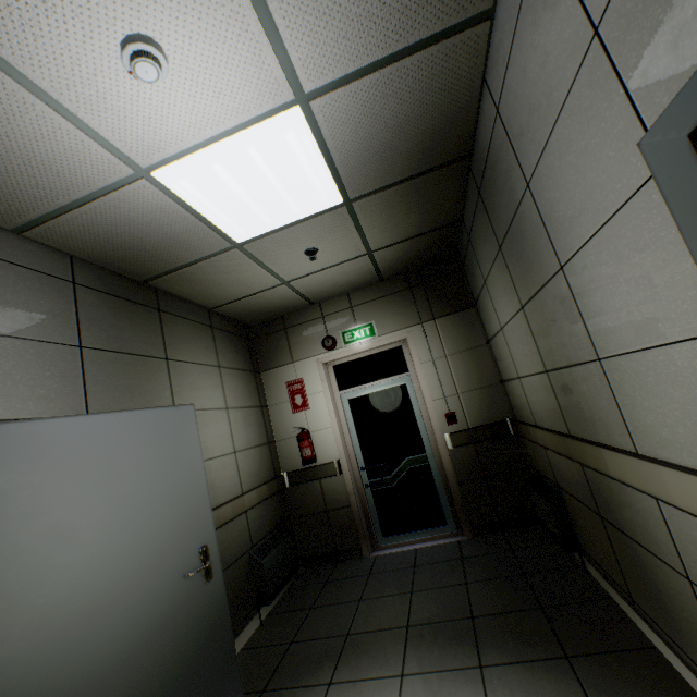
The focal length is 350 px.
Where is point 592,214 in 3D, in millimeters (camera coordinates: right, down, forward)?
(963, -530, 1372)

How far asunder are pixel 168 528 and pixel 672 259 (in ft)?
9.16

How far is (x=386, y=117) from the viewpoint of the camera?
2.06 meters

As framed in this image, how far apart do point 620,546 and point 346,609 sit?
2.32 metres

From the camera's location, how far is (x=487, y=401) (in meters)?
4.20

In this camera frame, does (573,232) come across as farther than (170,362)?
No

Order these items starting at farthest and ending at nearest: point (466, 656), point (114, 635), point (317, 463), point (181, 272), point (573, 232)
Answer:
1. point (317, 463)
2. point (181, 272)
3. point (466, 656)
4. point (114, 635)
5. point (573, 232)

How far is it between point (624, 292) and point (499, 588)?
2721 mm

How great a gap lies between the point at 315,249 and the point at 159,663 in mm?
3141

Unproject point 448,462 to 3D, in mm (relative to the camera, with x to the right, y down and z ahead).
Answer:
(1198, 1369, 4191)

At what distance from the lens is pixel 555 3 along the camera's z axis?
122 centimetres

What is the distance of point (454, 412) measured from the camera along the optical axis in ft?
13.9

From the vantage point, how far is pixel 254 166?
7.11ft

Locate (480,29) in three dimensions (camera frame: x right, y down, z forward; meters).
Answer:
(0.65, -1.56, 1.70)

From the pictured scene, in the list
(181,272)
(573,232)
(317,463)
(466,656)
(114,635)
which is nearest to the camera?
(573,232)

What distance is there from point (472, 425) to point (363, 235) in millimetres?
2566

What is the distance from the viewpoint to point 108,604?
183 centimetres

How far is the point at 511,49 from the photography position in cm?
161

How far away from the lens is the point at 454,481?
4.14 meters

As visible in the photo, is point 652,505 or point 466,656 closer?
point 652,505

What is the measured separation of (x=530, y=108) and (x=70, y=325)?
302cm

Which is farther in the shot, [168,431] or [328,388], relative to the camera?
[328,388]

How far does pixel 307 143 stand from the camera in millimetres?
2102
